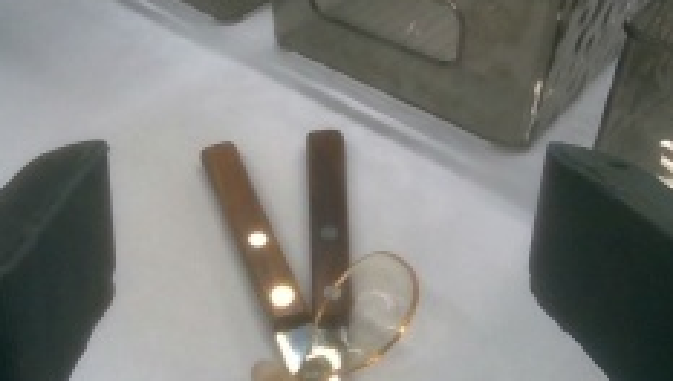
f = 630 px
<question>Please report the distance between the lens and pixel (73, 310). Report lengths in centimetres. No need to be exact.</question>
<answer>Estimated at 8 cm.</answer>
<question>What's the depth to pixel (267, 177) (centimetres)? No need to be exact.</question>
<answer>That's 27 cm.</answer>
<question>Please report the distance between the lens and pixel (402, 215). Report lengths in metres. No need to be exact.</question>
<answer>Estimated at 0.26 m.</answer>
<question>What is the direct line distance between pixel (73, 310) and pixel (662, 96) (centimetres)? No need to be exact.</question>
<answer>Straight line: 20 cm.</answer>
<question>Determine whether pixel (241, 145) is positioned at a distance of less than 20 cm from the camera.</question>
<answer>No</answer>
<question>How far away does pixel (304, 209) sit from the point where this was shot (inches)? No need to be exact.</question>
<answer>Around 10 in.</answer>
